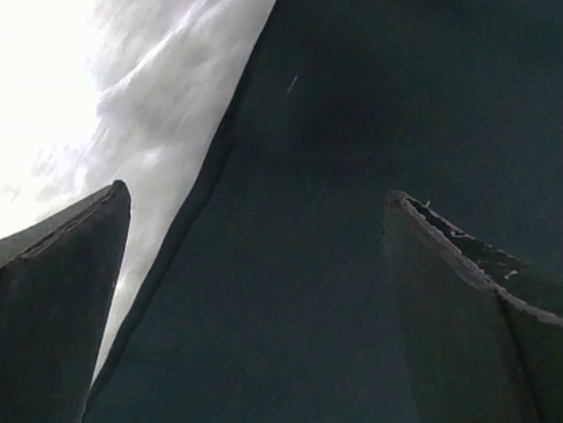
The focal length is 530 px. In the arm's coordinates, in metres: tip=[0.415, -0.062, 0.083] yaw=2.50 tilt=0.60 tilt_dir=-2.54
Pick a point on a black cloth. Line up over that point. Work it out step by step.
Black cloth: at (448, 57)
Going straight down, the gripper lands at: (225, 129)
Offset right in the image ≈ 0.092 m
Offset up in the image ≈ 0.027 m
Image right, in the arm's axes = (cos(yaw), sin(yaw)) = (cos(2.50), sin(2.50)) = (-0.801, 0.598)
Image up, in the arm's axes = (-sin(yaw), cos(yaw)) = (-0.598, -0.801)
Move = offset right × image right + offset up × image up = 0.092 × (-0.801, 0.598) + 0.027 × (-0.598, -0.801) = (-0.090, 0.033) m
Goal = tip + move = (0.415, -0.062) + (-0.090, 0.033) = (0.325, -0.029) m
Length of the move = √((-0.090)² + 0.033²) = 0.096 m
Lined up before the move (within 0.02 m)? 0.096 ≥ 0.02, so no
